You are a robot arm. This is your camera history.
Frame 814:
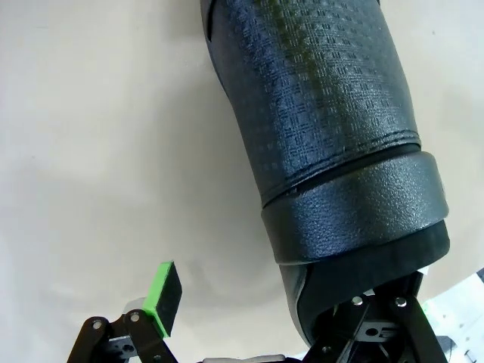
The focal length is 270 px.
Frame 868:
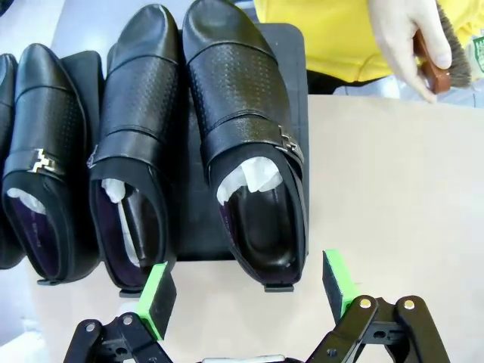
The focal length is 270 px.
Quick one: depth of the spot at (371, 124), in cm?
36.4 centimeters.
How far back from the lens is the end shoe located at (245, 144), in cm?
18.1 centimeters.
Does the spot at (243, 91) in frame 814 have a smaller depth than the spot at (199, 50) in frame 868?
Yes.
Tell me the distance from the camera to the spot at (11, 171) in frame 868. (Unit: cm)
18.9 centimeters.
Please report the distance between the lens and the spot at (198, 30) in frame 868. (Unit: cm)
21.3 centimeters.
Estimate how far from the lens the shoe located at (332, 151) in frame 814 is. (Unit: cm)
8.0 centimeters.
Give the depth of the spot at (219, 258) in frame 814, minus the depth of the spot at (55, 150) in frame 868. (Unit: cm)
-3.0 centimeters.
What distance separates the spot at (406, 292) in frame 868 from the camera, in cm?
35.3 centimeters.
